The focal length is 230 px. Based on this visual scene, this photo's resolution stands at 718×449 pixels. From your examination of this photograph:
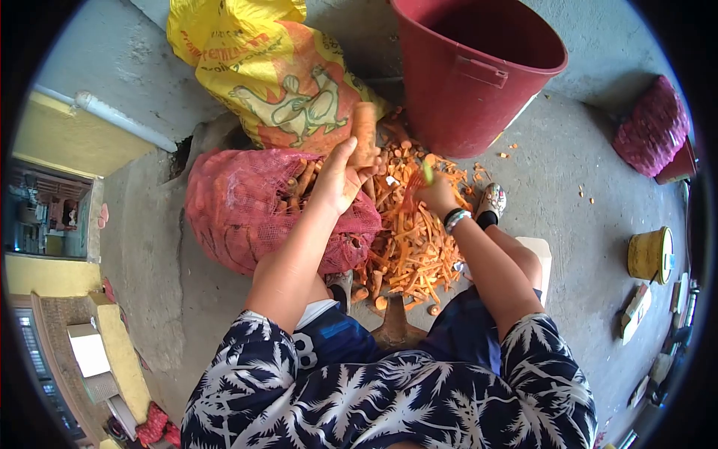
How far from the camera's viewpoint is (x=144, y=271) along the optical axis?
1024mm

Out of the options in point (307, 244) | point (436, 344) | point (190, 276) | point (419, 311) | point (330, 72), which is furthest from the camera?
point (190, 276)

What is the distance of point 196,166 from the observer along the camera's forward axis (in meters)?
0.708

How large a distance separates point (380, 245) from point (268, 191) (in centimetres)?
39.6

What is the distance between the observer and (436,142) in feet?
2.364

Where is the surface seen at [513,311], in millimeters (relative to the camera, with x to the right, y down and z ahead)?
(227, 120, 259)

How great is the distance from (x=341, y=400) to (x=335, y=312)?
0.216 m

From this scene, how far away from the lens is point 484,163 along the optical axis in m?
0.755

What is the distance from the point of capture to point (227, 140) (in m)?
1.019

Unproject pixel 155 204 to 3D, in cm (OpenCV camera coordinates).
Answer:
(-127.6, -15.2, 104.2)

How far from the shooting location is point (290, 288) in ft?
0.958

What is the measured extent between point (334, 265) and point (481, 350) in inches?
19.16

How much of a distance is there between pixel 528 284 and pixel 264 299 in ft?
1.223

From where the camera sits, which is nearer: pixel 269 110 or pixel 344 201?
pixel 344 201

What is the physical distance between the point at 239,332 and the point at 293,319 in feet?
0.296

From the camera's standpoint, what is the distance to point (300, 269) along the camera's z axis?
0.302 meters

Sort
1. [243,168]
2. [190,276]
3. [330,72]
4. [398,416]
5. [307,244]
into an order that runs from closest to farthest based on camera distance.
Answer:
1. [398,416]
2. [307,244]
3. [330,72]
4. [243,168]
5. [190,276]

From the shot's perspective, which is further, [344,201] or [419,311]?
[419,311]

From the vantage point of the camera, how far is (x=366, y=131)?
0.305 meters

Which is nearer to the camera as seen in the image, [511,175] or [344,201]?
[344,201]

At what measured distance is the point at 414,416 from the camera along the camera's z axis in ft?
0.531

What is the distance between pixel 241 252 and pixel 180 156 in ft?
3.890

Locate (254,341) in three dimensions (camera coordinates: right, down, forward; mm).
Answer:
(-112, 126, 215)
